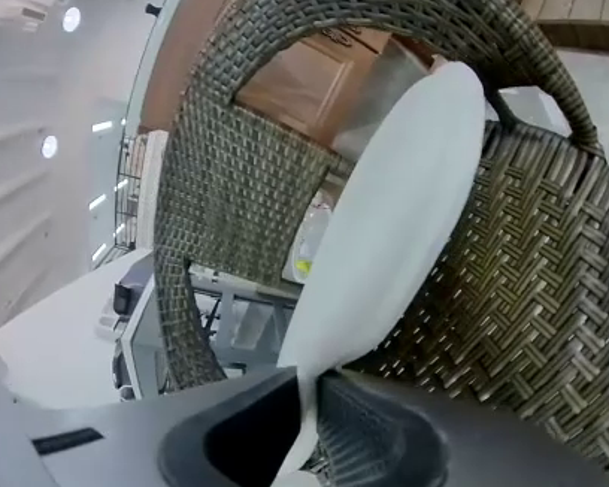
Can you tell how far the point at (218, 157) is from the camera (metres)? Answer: 0.339m
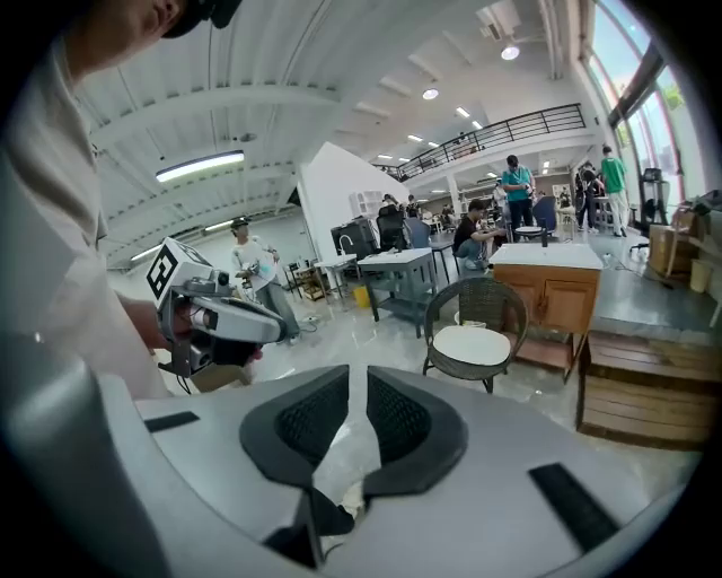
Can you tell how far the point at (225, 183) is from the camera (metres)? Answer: 2.658m
